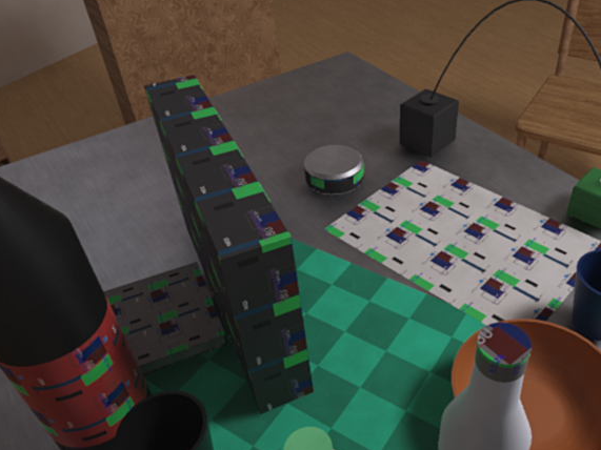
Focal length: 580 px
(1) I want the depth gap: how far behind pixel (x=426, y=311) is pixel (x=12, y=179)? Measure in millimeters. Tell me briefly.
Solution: Roughly 285 mm.
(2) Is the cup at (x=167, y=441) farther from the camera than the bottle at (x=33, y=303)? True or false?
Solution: True
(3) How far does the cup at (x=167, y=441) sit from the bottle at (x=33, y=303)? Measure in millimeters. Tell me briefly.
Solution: About 165 mm, straight-line.
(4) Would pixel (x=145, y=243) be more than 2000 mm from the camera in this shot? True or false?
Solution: False
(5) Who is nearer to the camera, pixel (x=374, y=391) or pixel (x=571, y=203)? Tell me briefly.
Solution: Should be pixel (x=374, y=391).
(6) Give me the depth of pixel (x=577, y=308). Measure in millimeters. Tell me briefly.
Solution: Estimated at 575 mm.
